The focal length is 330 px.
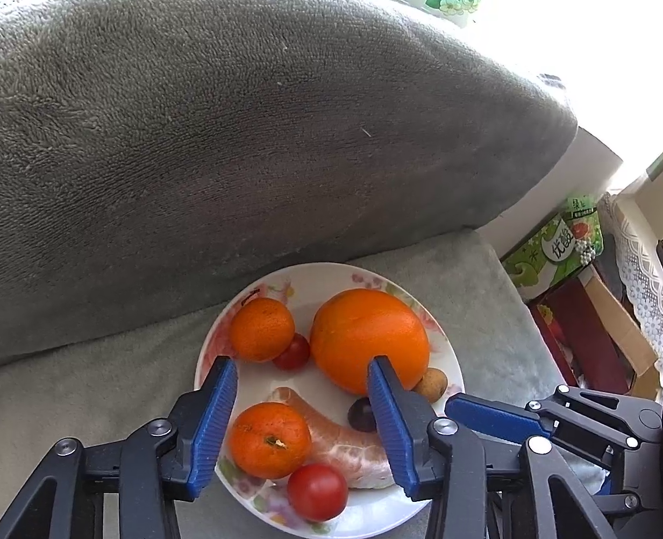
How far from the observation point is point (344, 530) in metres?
0.142

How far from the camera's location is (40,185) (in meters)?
0.067

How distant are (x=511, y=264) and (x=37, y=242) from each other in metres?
0.797

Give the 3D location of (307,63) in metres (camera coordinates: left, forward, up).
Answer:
(0.007, 0.098, 0.071)

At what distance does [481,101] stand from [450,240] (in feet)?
0.641

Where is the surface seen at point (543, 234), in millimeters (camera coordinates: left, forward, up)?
(-456, 602, 77)

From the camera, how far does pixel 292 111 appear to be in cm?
11.3

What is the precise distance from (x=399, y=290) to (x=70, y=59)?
0.232 m

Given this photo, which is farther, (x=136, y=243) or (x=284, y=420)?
(x=284, y=420)

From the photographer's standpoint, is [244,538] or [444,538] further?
[244,538]

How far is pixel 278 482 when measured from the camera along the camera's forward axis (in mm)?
154

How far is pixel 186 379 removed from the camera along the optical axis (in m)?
0.183

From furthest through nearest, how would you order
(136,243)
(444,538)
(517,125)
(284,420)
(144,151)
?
(517,125), (284,420), (136,243), (144,151), (444,538)

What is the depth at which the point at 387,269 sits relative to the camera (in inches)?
11.32

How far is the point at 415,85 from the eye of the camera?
12.9 centimetres

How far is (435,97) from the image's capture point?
14.1 cm

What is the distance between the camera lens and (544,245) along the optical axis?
0.605 meters

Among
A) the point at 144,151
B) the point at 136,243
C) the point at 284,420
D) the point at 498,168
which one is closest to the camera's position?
the point at 144,151

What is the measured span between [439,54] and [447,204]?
0.154 m

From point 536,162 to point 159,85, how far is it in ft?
1.010

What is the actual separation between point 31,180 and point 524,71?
278 mm

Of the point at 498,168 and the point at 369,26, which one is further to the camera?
the point at 498,168

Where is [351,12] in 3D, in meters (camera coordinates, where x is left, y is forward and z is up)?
(-0.010, 0.092, 0.092)
